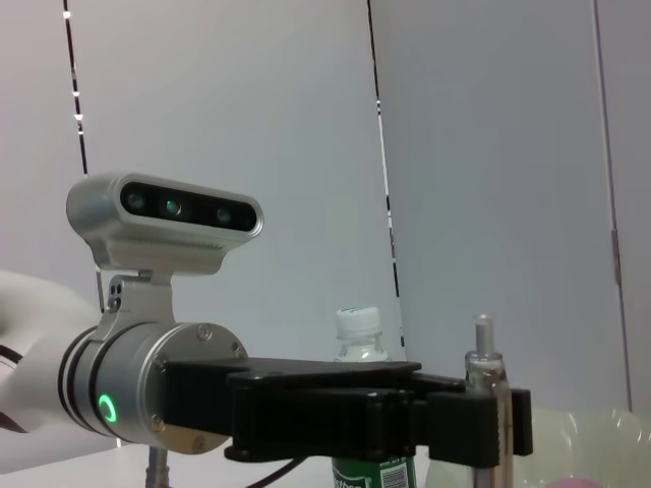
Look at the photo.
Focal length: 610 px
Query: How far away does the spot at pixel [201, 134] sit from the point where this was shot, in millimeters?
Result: around 790 mm
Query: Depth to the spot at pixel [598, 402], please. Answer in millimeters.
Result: around 574 mm
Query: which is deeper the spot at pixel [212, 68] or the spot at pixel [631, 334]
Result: the spot at pixel [212, 68]
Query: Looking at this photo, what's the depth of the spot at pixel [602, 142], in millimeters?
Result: around 533 mm
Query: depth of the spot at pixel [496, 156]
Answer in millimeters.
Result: around 661 mm
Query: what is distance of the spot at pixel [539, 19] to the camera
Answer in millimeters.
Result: around 583 mm
